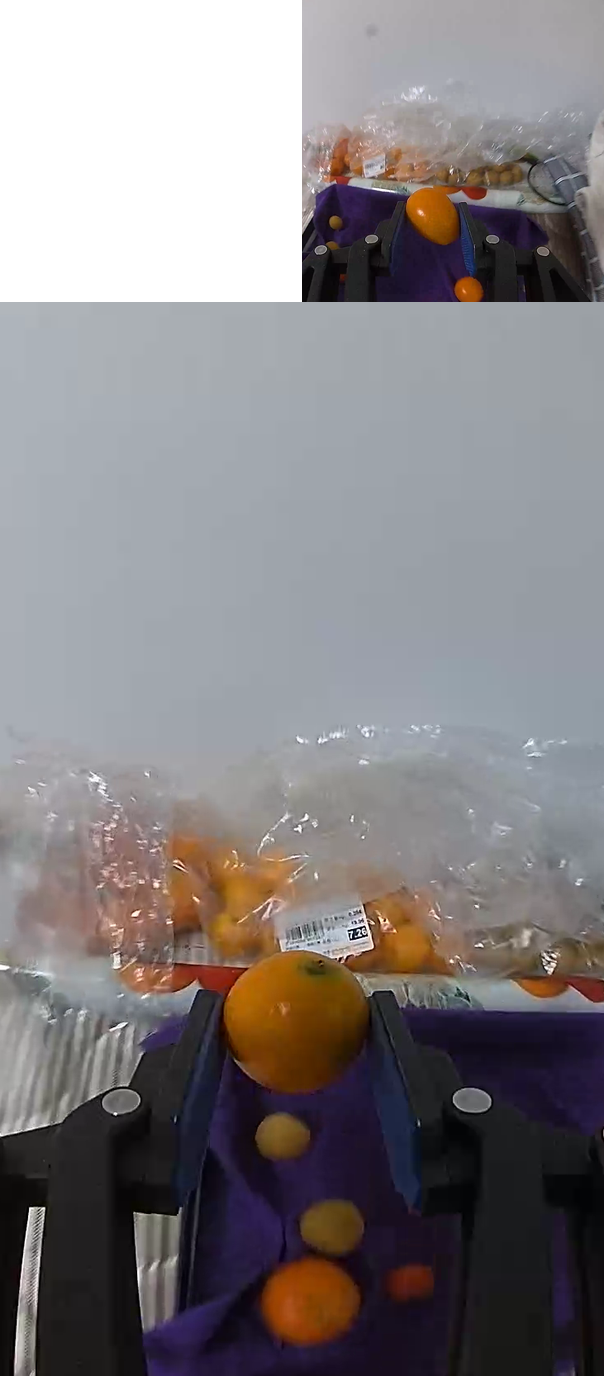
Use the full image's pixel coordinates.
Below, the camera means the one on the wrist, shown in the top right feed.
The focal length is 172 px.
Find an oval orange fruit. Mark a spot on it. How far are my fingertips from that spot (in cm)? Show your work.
Where the fingertips would meet: pixel (433, 210), depth: about 12.9 cm
Oval orange fruit: pixel (433, 218), depth: about 10.0 cm
Ahead = object depth - fingertip depth = 10.0 - 12.9 = -2.9 cm
Right of the fingertips: about 0.0 cm
Down from the fingertips: about -0.3 cm
Distance = sqrt(ahead^2 + right^2 + down^2) = sqrt((-2.9)^2 + 0.0^2 + (-0.3)^2) = 2.9 cm
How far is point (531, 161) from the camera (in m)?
0.28
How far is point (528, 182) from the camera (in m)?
0.25
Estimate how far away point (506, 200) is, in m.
0.22
